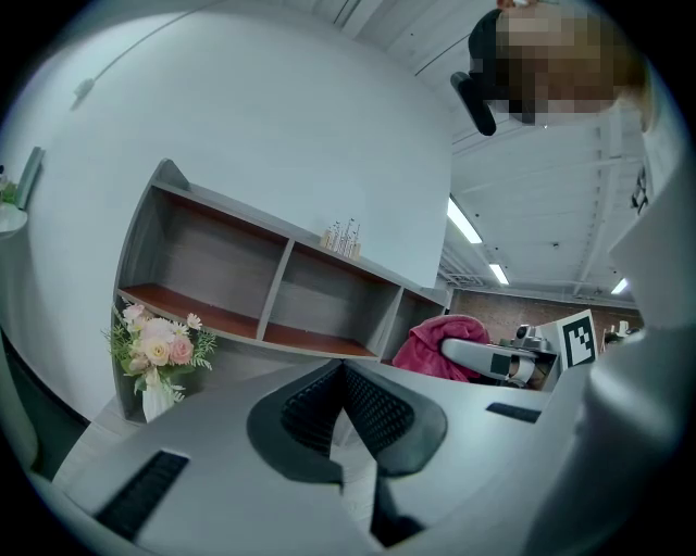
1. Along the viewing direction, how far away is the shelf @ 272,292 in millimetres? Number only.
295
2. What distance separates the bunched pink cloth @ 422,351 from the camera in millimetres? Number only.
171
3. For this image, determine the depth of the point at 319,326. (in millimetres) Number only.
471
